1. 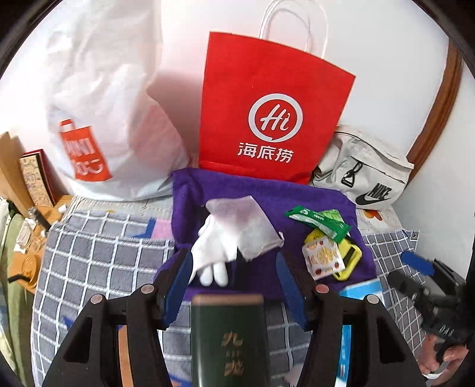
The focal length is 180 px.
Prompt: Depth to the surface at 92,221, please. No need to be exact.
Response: 25cm

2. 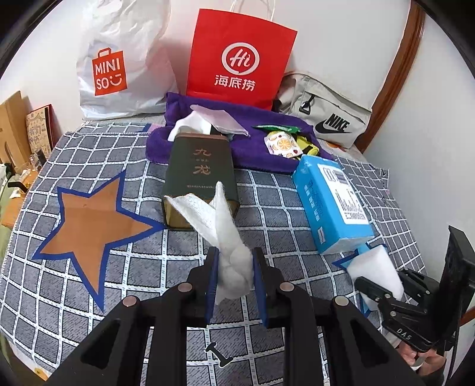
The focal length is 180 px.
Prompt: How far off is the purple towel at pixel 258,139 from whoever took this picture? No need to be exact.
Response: 37cm

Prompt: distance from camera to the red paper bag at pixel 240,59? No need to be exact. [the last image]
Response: 31cm

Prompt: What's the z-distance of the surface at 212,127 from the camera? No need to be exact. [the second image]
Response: 30cm

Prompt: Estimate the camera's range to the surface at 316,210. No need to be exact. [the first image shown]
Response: 35cm

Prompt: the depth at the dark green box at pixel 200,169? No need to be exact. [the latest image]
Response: 20cm

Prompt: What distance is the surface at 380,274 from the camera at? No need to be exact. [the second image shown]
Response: 15cm

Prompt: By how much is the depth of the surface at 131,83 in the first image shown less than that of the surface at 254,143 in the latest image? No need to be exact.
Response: 22cm

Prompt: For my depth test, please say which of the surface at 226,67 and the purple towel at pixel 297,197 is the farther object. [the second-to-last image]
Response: The purple towel at pixel 297,197

